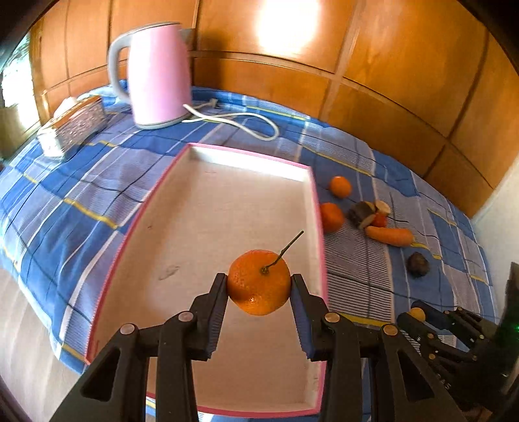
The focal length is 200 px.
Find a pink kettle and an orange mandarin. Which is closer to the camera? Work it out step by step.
Pink kettle: at (156, 71), depth: about 25.9 cm
Orange mandarin: at (259, 281), depth: about 10.5 cm
Compare the depths: 10.5 < 25.9
Answer: orange mandarin
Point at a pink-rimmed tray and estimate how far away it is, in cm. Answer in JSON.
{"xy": [208, 208], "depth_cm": 23.4}
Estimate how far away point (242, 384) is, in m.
0.126
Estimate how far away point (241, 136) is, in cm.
36.2
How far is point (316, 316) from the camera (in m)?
0.078
